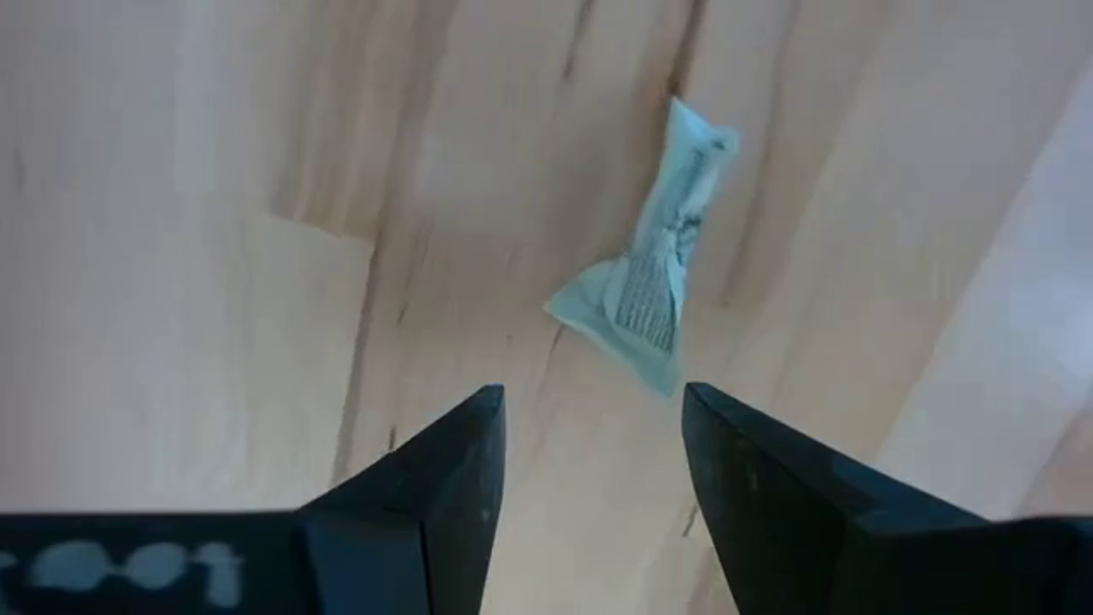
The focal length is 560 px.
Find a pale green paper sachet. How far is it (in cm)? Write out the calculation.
Pixel: (620, 304)
Edges: (608, 351), (737, 141)
Size in the image = √((737 - 608)² + (351 - 141)²) = 246 px
True size ≈ 4.8 cm
Distance from the camera = focal length × true size / size in the image = 560 × 4.8 / 246 = 10.9 cm
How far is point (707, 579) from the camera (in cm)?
15.0
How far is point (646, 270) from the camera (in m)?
0.11
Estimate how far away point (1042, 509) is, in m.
0.14
